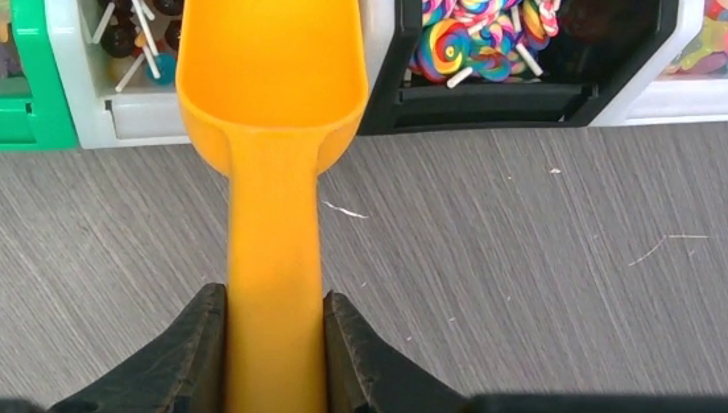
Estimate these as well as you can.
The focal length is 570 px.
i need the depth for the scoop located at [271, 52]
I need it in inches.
7.0
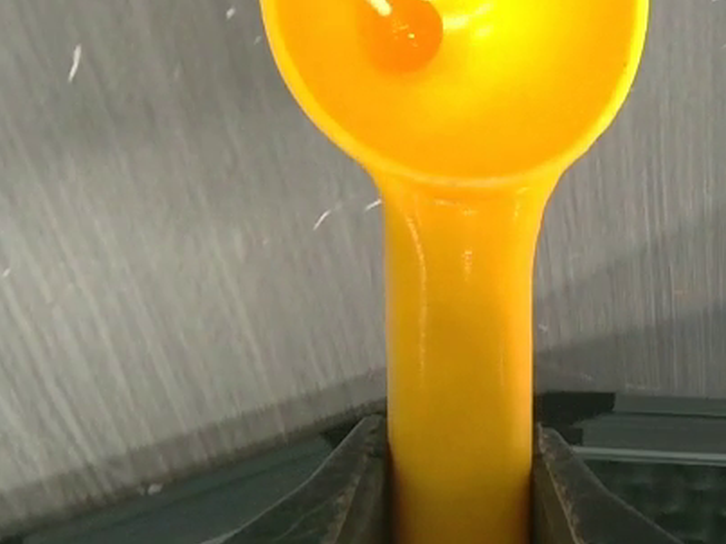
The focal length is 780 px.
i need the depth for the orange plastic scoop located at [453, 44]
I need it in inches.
4.8
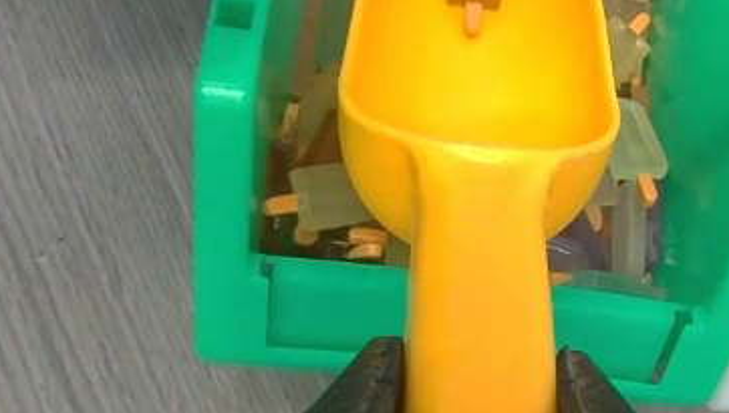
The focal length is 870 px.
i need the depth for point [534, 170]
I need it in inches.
6.2
